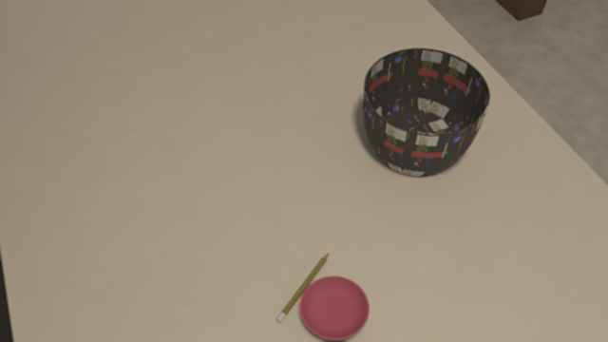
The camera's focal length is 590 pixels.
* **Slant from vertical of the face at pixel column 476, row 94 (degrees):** 3
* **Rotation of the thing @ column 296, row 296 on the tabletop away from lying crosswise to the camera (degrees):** 56
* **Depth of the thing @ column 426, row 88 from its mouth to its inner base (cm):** 12.4
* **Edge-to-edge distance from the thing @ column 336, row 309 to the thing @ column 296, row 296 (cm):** 1.1
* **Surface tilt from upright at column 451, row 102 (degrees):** 14
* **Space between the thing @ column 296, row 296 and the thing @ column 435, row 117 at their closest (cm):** 18.3
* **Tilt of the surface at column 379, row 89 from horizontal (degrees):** 81
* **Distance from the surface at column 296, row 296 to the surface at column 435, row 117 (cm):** 43.1
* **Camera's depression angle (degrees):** 51
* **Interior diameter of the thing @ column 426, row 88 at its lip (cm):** 19.4
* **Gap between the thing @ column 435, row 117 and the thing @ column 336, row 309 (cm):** 21.4
